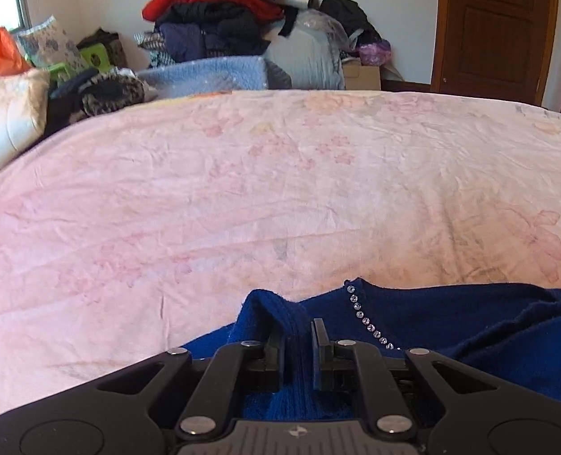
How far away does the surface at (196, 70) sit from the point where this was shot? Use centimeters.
About 76.1 centimeters
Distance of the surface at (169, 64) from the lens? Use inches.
About 54.6 inches
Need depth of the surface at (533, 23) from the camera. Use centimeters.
About 144.1 centimeters
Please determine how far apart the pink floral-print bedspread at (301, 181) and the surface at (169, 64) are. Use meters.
About 1.388 meters
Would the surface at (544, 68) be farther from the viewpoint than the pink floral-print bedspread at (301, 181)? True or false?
True
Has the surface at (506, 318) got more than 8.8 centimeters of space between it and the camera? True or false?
True
